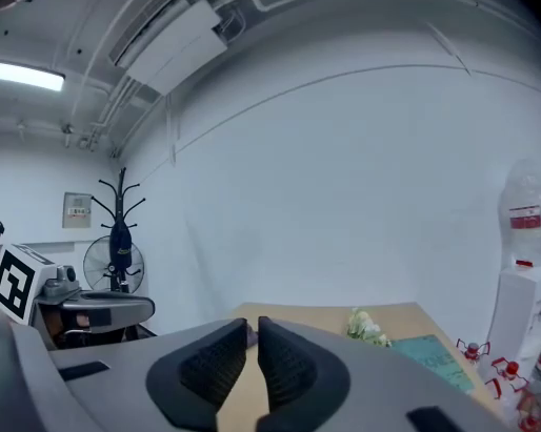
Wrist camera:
Input: How far away from the viewer does the spot at pixel (246, 102) sit? I need it in feet.
Output: 4.2ft.
Input: Need the farther of the spot at pixel (209, 273) and the spot at pixel (318, 131) from the camera.
Output: The spot at pixel (209, 273).
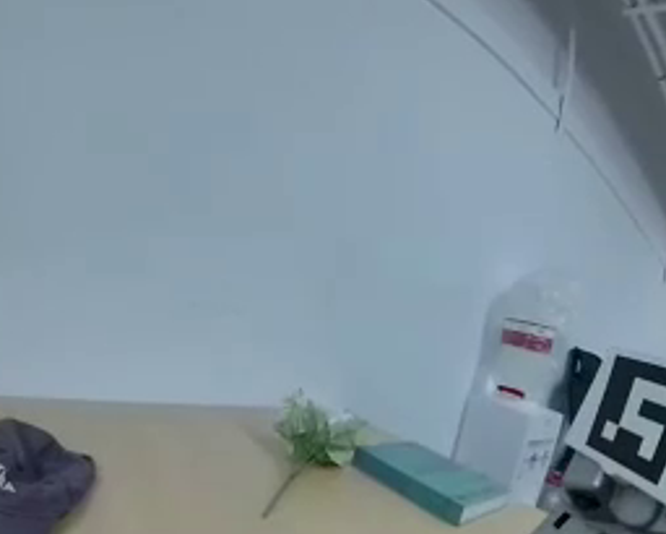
Input: How far away from the viewer does the spot at pixel (464, 84) sit? I need it in feet.
Output: 5.2ft.
Input: Need the farther of the spot at pixel (29, 480) and the spot at pixel (547, 89) from the camera.
Output: The spot at pixel (547, 89).
